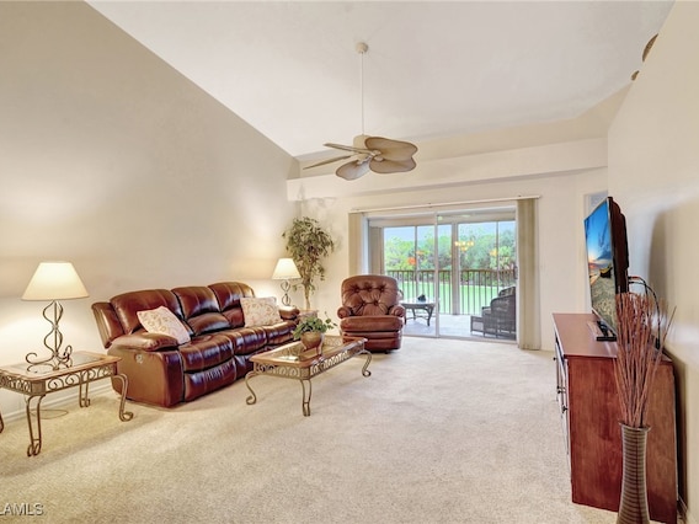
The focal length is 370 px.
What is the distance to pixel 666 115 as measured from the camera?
2072mm

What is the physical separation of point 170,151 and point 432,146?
3.63 meters

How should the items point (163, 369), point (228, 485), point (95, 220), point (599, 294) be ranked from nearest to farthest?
point (228, 485) < point (599, 294) < point (163, 369) < point (95, 220)

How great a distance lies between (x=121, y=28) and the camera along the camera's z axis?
13.1 feet

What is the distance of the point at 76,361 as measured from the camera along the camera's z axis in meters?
3.49

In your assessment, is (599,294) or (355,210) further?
(355,210)

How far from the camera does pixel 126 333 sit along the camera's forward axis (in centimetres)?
358

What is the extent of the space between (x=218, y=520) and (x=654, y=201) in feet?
10.1

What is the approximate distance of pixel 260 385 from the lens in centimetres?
395

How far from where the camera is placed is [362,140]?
3.42m

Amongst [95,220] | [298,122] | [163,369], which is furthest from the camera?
[298,122]

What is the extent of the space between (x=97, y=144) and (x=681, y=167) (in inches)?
186

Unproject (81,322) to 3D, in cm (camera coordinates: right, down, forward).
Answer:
(-263, 60, 370)

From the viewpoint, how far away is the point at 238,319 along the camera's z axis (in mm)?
4760

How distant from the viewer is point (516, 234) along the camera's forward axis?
5.45 meters

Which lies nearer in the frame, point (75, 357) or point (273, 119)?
point (75, 357)

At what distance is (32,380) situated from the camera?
2.53 metres

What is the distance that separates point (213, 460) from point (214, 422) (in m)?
0.63

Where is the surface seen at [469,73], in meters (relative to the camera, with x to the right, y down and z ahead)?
(1.28, -2.02, 3.99)

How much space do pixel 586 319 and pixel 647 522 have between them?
191cm

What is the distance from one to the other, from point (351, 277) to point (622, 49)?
419 centimetres

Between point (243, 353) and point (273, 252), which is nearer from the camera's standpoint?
point (243, 353)

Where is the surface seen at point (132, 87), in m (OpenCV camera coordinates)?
(-2.40, -1.92, 4.14)
